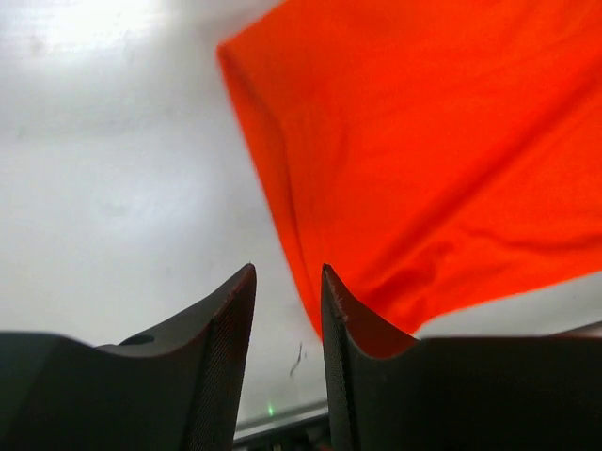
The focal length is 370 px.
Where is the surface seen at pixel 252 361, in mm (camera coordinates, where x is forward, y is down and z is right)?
(307, 110, -40)

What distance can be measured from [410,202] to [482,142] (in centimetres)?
6.0

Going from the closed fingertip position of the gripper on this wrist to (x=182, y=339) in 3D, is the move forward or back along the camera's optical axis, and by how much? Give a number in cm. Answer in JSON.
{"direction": "back", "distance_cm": 7.5}

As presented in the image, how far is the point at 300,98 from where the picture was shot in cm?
20.2

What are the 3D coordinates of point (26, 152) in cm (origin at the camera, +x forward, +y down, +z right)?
(18.7, -3.9, -14.1)

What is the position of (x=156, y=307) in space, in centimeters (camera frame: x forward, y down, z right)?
(25.6, 5.5, -10.1)

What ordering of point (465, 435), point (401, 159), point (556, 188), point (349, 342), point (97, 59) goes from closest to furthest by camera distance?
point (465, 435)
point (349, 342)
point (97, 59)
point (401, 159)
point (556, 188)

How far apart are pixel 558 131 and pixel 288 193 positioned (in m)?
0.191

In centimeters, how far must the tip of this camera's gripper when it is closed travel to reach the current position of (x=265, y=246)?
10.3

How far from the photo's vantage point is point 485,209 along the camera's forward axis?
272 mm

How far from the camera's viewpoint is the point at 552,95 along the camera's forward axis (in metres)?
0.234

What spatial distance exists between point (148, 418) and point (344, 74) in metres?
0.189

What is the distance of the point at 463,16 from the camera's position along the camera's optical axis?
7.74 inches

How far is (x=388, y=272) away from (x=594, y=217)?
0.181 metres

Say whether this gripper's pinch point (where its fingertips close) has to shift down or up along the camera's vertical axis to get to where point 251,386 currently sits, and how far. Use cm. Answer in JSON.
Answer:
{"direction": "down", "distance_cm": 12.2}

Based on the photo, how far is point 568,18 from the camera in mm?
211

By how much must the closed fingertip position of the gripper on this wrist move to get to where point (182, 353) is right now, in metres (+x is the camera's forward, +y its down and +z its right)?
(-0.087, 0.005, -0.014)

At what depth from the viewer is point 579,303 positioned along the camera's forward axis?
371 mm

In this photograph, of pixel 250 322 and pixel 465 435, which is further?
pixel 250 322

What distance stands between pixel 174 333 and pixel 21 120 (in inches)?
6.58

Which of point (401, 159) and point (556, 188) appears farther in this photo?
point (556, 188)

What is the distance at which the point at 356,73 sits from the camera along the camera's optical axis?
20.0 centimetres

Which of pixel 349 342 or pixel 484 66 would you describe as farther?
pixel 484 66

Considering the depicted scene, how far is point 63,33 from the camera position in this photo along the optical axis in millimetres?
166

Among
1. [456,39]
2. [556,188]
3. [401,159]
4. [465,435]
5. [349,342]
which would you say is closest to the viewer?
[465,435]

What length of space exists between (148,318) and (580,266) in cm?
36.1

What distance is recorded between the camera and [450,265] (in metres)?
0.292
